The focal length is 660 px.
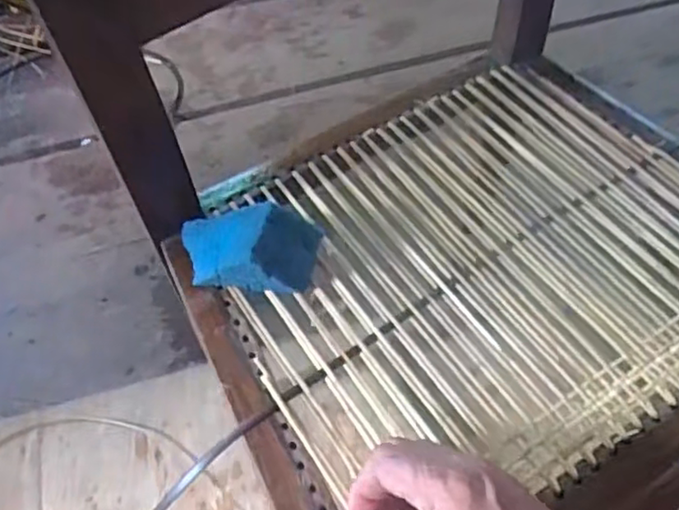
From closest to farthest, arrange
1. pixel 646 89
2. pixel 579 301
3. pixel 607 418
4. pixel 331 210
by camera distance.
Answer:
1. pixel 607 418
2. pixel 579 301
3. pixel 331 210
4. pixel 646 89

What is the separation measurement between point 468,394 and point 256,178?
0.873ft

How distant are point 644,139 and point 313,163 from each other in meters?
0.301

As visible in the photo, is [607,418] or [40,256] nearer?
[607,418]

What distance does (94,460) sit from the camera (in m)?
0.870

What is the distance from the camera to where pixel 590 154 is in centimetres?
58.8

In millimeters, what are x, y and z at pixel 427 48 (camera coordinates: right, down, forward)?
(176, -413, 1317)

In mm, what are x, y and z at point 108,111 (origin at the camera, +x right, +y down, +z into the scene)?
(-154, -96, 438)

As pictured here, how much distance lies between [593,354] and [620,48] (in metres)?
1.091

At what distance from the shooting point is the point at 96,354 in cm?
96.9

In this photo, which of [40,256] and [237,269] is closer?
[237,269]

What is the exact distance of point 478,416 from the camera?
0.441 meters

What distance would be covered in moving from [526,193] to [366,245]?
0.487 feet

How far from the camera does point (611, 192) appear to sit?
55.8 centimetres

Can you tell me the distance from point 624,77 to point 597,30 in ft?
0.534

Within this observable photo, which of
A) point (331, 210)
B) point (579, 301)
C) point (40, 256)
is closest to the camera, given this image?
point (579, 301)

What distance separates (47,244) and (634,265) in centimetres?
91.8

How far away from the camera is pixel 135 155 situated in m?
0.466

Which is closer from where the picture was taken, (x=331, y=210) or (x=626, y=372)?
(x=626, y=372)

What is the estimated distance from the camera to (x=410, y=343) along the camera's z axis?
479mm

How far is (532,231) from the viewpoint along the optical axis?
0.536 metres

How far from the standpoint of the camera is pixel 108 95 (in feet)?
1.418

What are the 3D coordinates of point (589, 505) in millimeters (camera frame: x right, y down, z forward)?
(154, 154, 404)
